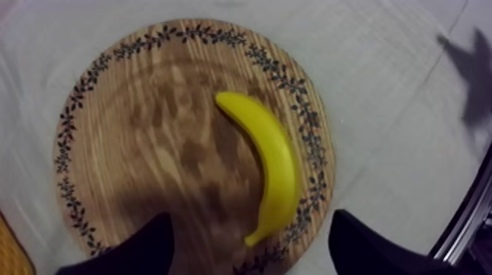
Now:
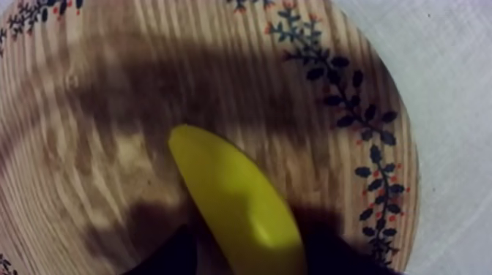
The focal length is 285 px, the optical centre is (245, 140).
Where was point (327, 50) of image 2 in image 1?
[270, 59]
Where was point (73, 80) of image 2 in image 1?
[154, 81]
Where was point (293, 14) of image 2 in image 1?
[254, 47]
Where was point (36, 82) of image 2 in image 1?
[130, 82]
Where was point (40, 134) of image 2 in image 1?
[129, 109]
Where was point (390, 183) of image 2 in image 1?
[309, 111]
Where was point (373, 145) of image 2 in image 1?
[296, 94]
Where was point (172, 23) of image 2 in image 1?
[205, 54]
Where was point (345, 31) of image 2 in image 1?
[276, 50]
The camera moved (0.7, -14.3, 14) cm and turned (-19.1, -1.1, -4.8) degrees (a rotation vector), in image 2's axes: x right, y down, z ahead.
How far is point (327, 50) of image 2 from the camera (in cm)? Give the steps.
In image 1: (270, 59)
Lens distortion: too large to triangulate
Depth by eye ≈ 12.4 cm
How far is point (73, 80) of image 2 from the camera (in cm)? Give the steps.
In image 1: (154, 81)
Lens distortion: too large to triangulate
Depth by eye ≈ 13.5 cm
